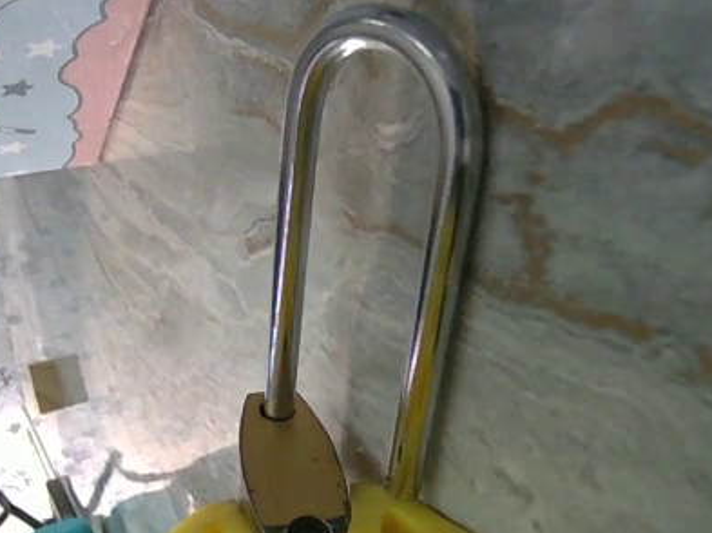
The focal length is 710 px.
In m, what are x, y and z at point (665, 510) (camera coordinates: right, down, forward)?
(0.024, 0.019, 0.057)

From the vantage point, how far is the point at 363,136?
0.083 m

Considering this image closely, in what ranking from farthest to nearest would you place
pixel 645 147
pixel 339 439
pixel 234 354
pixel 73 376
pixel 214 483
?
pixel 73 376, pixel 214 483, pixel 234 354, pixel 339 439, pixel 645 147

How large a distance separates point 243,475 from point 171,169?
0.077 m

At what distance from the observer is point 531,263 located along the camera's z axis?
6.4 centimetres

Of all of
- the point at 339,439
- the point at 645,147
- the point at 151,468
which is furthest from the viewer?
the point at 151,468

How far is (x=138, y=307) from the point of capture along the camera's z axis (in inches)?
7.64

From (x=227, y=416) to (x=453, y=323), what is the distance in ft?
0.274

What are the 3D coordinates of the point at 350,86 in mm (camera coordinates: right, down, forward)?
(-1, -21, 83)

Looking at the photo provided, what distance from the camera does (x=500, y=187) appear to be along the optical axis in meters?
0.066

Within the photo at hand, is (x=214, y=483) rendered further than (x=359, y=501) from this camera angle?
Yes

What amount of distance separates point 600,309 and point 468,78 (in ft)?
0.078

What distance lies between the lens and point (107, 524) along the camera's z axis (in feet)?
1.109

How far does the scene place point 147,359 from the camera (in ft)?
0.650

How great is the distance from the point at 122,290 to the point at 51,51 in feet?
0.285

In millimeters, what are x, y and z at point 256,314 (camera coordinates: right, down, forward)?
(-17, 8, 122)

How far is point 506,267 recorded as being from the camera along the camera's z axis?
67 millimetres

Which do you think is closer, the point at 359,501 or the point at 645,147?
the point at 645,147

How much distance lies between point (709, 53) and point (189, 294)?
0.122m

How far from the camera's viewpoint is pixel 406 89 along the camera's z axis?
7.4cm

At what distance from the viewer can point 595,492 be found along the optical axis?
0.063m

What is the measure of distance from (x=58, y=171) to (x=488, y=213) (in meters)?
0.230

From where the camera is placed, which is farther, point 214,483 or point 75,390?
point 75,390
